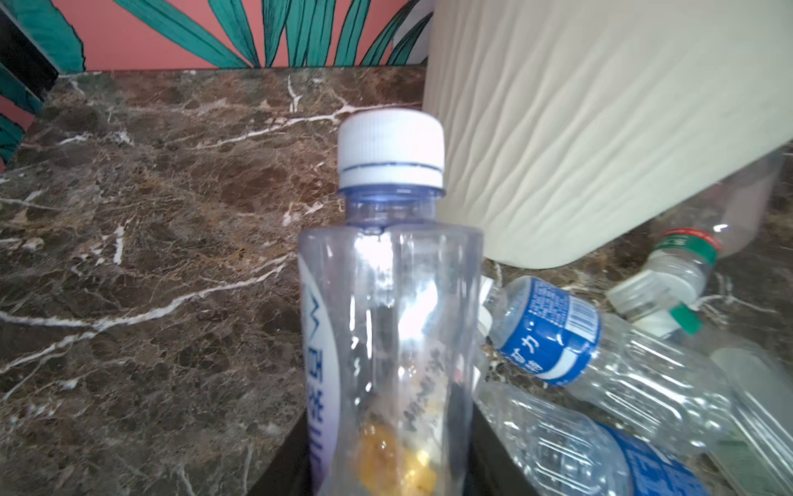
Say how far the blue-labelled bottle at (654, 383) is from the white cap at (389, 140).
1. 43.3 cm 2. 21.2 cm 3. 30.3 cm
2
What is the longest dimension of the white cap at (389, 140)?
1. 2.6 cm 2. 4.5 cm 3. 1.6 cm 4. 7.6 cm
1
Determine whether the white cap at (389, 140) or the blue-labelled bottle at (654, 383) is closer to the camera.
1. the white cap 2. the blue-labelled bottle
1
